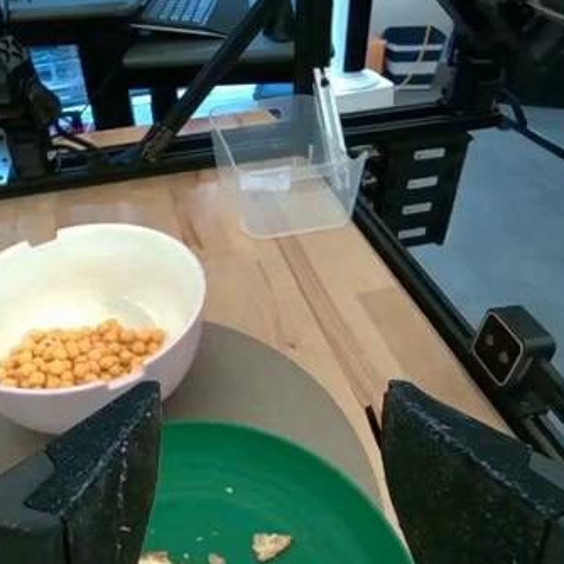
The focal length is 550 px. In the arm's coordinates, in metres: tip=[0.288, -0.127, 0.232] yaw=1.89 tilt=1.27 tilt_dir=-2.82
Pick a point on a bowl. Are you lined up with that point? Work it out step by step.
Bowl: at (117, 272)
Spot straight below the gripper: below the image
Gap right in the image ≈ -0.097 m
Gap up in the image ≈ 0.305 m
Image right, in the arm's axes = (cos(yaw), sin(yaw)) = (cos(1.89), sin(1.89)) = (-0.314, 0.949)
Image up, in the arm's axes = (-sin(yaw), cos(yaw)) = (-0.949, -0.314)
Move = gap right · image right + gap up · image up = -0.097 · (-0.314, 0.949) + 0.305 · (-0.949, -0.314) = (-0.259, -0.188) m
New position = tip + move = (0.288, -0.127) + (-0.259, -0.188) = (0.029, -0.315) m
Distance to move = √((-0.259)² + (-0.188)²) = 0.320 m
Lined up (within 0.02 m)? 0.320 ≥ 0.02, so no
